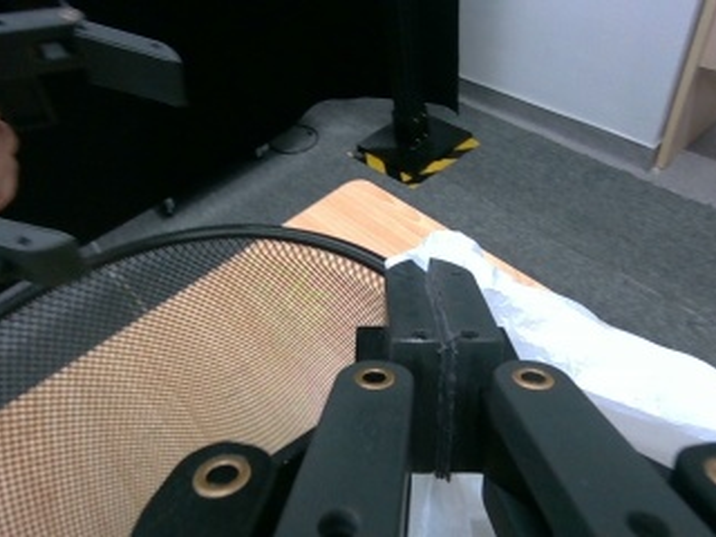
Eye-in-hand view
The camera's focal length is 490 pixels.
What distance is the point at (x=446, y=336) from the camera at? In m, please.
About 0.08 metres.
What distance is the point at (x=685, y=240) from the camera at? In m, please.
About 1.21 metres.
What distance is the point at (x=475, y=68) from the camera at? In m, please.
About 1.76 metres.
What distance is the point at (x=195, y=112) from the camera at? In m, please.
About 1.52 metres.
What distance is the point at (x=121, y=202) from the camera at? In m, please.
About 1.54 metres.
